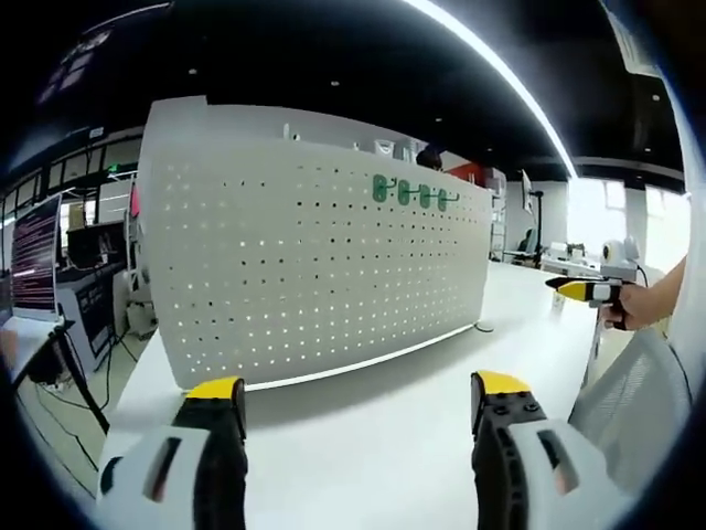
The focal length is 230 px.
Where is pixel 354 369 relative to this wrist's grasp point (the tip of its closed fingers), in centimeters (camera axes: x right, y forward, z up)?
(-0.1, 27.9, -13.1)

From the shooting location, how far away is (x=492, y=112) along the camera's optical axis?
2361 millimetres

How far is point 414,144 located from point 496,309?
276.1cm

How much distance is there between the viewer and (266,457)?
194 mm

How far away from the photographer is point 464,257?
0.50 metres

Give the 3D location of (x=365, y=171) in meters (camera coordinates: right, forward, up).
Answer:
(0.014, 0.341, 0.153)

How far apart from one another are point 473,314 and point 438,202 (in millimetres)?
334

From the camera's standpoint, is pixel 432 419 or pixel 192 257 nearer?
pixel 192 257

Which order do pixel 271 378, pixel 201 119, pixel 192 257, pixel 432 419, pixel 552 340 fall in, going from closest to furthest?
pixel 192 257 < pixel 432 419 < pixel 271 378 < pixel 552 340 < pixel 201 119

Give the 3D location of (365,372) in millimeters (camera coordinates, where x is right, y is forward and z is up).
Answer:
(16, 393, -184)

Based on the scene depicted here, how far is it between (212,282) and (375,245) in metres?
0.25

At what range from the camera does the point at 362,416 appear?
0.929ft

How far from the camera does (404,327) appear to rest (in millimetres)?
445

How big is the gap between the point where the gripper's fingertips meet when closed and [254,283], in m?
0.22

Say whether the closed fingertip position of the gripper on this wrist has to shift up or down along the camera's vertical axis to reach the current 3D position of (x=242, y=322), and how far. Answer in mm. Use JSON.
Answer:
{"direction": "down", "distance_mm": 23}

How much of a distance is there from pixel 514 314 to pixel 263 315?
76.0 centimetres

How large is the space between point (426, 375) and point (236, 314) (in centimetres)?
33.2

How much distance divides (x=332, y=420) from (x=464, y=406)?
0.662 ft

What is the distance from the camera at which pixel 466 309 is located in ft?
1.81

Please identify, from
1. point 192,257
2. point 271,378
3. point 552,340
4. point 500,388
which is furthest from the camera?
point 552,340

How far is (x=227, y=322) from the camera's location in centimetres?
28.3

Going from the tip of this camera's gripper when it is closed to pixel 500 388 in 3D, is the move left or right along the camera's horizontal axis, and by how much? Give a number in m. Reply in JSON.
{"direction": "right", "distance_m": 0.066}

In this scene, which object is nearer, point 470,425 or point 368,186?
point 470,425

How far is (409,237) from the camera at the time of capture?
0.41 meters

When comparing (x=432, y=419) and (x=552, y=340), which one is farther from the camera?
(x=552, y=340)

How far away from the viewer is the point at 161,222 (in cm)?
21.5

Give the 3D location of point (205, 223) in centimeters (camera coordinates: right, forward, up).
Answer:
(-19.1, 24.7, 5.9)
